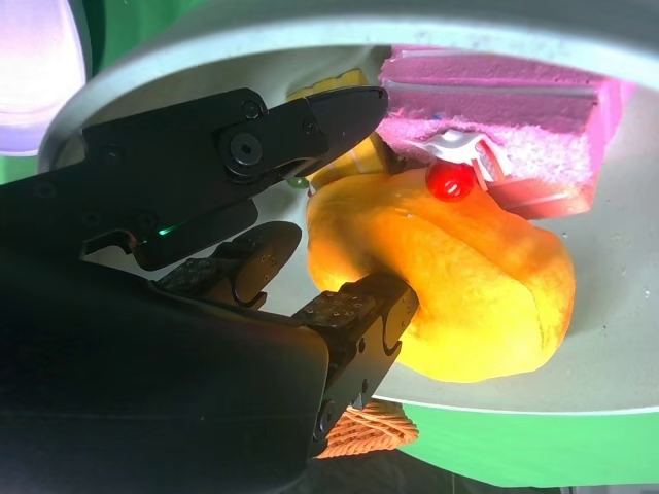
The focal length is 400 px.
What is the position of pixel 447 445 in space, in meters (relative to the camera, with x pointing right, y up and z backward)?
(0.137, -0.241, -0.480)

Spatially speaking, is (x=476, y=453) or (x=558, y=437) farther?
(x=476, y=453)

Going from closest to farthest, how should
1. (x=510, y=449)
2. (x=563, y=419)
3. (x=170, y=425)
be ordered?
(x=170, y=425) < (x=563, y=419) < (x=510, y=449)

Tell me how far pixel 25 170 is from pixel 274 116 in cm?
26.4

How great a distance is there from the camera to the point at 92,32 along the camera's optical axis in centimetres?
17.3

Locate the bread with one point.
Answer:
(463, 279)

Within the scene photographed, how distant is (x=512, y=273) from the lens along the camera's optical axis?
11.2cm

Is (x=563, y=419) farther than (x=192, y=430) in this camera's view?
Yes

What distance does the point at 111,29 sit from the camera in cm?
17.0

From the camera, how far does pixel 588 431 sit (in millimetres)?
360

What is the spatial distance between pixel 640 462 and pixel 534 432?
4.16 inches

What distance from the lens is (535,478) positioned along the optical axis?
0.494m

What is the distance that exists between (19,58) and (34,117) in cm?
3.2

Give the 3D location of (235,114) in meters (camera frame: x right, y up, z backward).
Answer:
(-0.020, 0.026, -0.079)

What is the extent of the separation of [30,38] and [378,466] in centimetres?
89.1

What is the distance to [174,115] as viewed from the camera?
2.83 inches

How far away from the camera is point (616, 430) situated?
0.345 meters

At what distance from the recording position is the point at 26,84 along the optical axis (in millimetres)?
197
